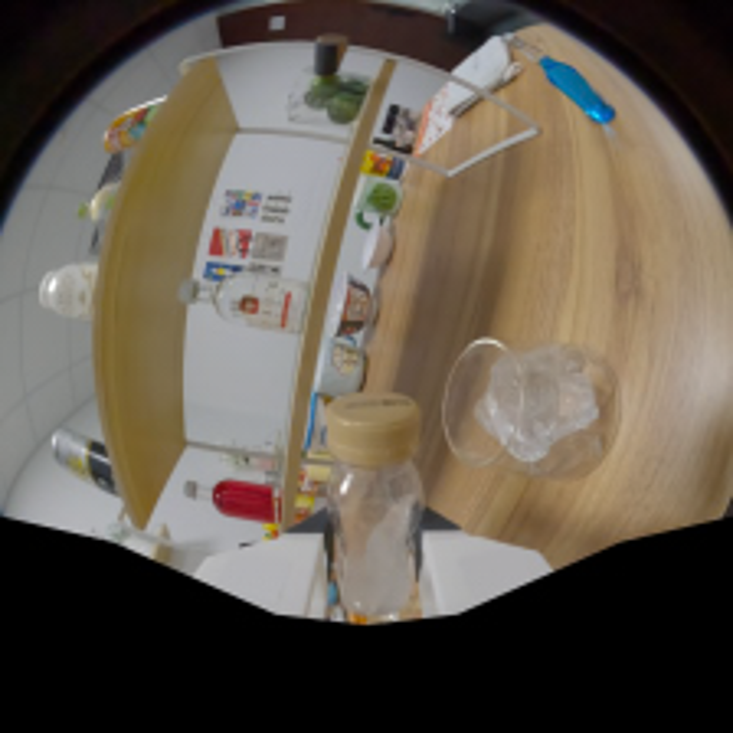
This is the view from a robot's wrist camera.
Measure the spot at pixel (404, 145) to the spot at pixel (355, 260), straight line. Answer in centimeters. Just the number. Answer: 143.6
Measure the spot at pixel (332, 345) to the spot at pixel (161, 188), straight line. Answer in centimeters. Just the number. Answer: 47.2
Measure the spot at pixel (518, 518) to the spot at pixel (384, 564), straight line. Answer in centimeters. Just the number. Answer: 12.8
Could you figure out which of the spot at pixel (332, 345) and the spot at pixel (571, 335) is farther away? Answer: spot at pixel (332, 345)
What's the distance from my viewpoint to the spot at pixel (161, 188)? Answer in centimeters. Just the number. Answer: 16.0
